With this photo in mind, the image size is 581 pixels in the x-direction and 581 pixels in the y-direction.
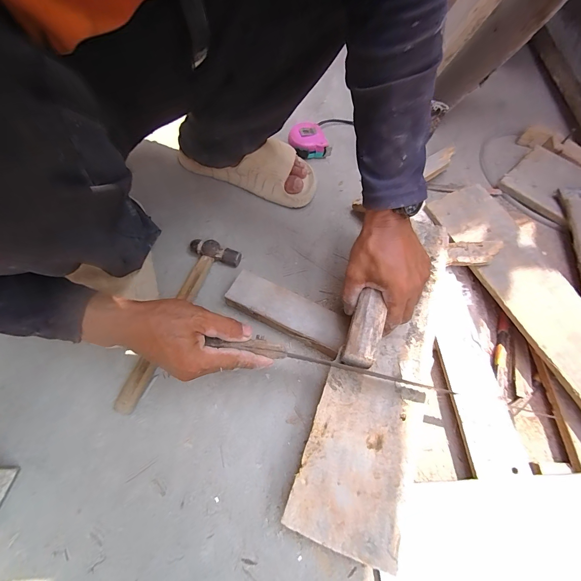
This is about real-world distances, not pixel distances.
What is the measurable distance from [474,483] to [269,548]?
0.896 ft

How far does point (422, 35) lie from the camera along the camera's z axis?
26.4 cm

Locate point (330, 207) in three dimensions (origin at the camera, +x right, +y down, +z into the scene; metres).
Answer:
(0.081, -0.167, 0.615)

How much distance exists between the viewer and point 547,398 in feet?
1.46

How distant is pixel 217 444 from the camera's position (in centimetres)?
41.4

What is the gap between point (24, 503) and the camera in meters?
0.38

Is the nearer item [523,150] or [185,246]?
[185,246]

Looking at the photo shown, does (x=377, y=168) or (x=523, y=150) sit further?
(x=523, y=150)

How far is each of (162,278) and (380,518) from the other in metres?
0.46

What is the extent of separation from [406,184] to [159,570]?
0.52m

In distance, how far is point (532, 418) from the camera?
448mm

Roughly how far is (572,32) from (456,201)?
0.96 m

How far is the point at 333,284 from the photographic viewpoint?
53.2cm

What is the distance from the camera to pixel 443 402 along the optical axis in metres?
0.45

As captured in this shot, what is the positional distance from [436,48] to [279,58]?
20.5 centimetres

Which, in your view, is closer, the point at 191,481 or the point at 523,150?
the point at 191,481

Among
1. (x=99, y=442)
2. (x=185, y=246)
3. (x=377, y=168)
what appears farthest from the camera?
(x=185, y=246)

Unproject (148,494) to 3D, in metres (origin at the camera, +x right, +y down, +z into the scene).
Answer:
(-0.179, 0.257, 0.386)

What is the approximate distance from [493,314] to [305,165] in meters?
0.44

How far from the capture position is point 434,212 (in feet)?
1.85

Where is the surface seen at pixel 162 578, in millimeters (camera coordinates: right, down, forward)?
(-147, 332, 352)

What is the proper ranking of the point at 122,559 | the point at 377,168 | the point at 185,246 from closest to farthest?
the point at 377,168, the point at 122,559, the point at 185,246

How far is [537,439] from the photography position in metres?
0.44
